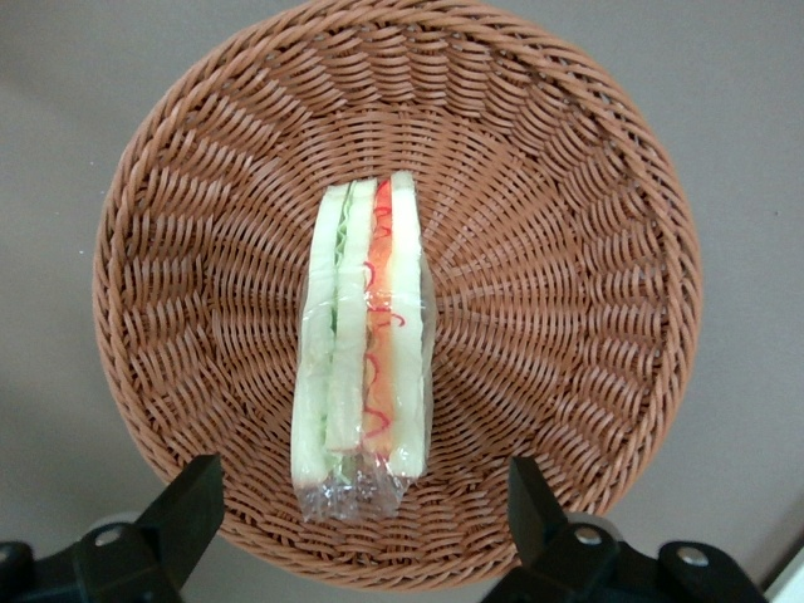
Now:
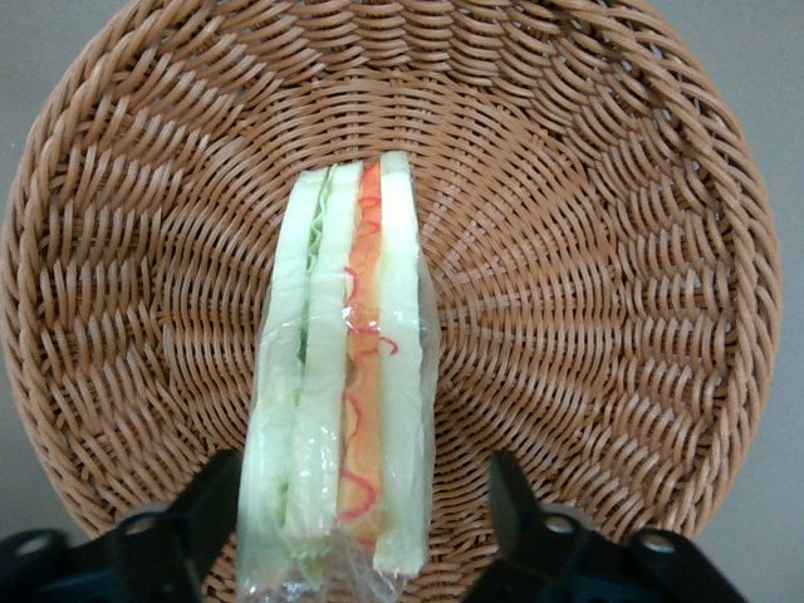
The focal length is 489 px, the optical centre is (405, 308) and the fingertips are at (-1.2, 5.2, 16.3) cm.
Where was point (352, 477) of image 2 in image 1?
[372, 411]
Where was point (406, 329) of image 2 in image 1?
[411, 308]
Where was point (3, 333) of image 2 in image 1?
[95, 312]
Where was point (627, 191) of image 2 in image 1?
[588, 202]
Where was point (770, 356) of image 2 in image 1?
[694, 332]
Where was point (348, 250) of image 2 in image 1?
[367, 249]
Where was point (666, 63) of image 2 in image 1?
[612, 107]
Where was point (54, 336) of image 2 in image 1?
[133, 316]
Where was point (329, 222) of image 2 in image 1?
[352, 227]
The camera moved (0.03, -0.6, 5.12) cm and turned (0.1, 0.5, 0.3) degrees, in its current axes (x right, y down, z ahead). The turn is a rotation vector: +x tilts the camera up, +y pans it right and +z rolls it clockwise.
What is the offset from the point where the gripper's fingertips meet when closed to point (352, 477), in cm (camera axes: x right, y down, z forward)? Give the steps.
Match in image 1: (372, 411)
Lens distortion: small
Corrected for the turn = (372, 411) rotated by (-0.1, -0.5, -0.3) degrees = (368, 412)
Disparity in y = 412 - 477 = -65 px
Pixels from centre = 412 - 308 = 104 px
Depth = (focal length × move down - pixels from centre × move ahead) / disparity = (489 × (-0.6) - 104 × 5.12) / (-65) = (-293.4 - 532.48) / (-65) = -825.88 / (-65) = 12.7 cm
Right of the camera = (x - centre x) × depth / focal length = (352 - 405) × 12.7 / 489 = -1.4 cm
Down from the camera = (y - centre y) × depth / focal length = (477 - 308) × 12.7 / 489 = 4.4 cm
From the fingertips = (right, down, depth) - fingertips = (-1.4, 4.4, 12.7) - (-1.2, 5.2, 16.3) = (-0.2, -0.8, -3.6) cm
Between the fingers? maybe
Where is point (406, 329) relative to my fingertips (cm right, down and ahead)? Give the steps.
Match in image 1: (411, 308)
Lens distortion: small
Corrected for the turn = (411, 308) rotated by (-0.1, -0.5, -0.3) degrees = (407, 309)
Disparity in y = 309 - 329 = -20 px
Pixels from centre = 309 - 308 = 1 px
Depth = (focal length × move down - pixels from centre × move ahead) / disparity = (489 × (-0.6) - 1 × 5.12) / (-20) = (-293.4 - 5.12) / (-20) = -298.52 / (-20) = 14.9 cm
Right of the camera = (x - centre x) × depth / focal length = (406 - 405) × 14.9 / 489 = 0.0 cm
Down from the camera = (y - centre y) × depth / focal length = (329 - 308) × 14.9 / 489 = 0.6 cm
From the fingertips = (right, down, depth) - fingertips = (0.0, 0.6, 14.9) - (-1.2, 5.2, 16.3) = (1.2, -4.6, -1.4) cm
Between the fingers? no
